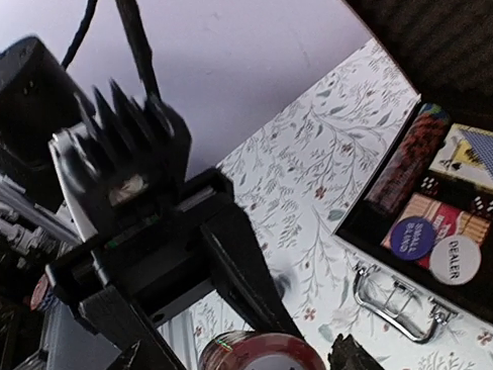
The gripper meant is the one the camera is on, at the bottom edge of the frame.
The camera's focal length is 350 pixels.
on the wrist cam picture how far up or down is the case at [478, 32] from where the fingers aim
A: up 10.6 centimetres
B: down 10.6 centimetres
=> A
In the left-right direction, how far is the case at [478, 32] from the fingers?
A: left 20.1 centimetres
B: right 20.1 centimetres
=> B
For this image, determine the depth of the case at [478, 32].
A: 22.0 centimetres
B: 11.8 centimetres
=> A
